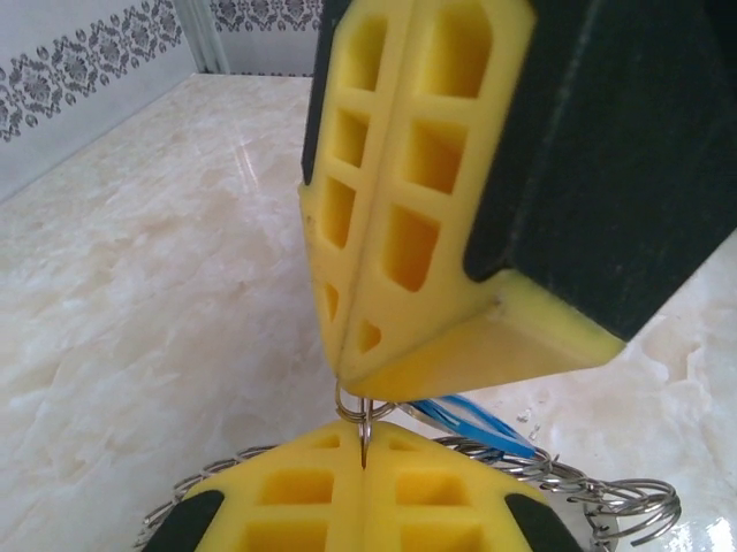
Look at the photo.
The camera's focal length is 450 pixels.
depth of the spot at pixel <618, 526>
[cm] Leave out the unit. 19.6
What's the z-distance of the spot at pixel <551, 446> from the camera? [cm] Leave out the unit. 23.1
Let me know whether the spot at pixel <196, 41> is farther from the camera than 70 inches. no
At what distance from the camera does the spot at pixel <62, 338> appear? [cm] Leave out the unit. 33.2
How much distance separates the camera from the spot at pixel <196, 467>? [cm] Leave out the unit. 24.9
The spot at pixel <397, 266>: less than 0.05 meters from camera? no
